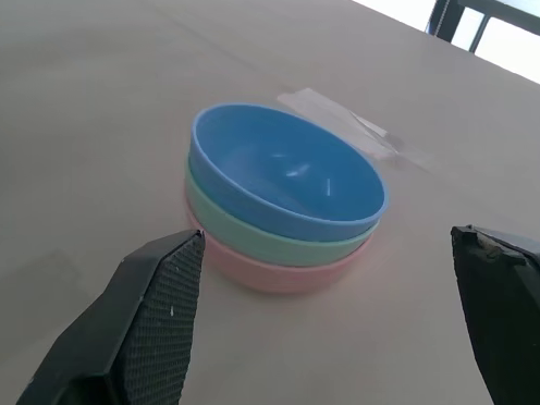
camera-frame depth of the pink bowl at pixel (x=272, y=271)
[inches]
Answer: 10.2 inches.
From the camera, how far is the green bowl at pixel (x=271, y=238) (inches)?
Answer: 9.5 inches.
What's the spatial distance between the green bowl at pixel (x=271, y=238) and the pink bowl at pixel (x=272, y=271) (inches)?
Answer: 1.1 inches.
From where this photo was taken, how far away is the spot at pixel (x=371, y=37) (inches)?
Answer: 28.5 inches.
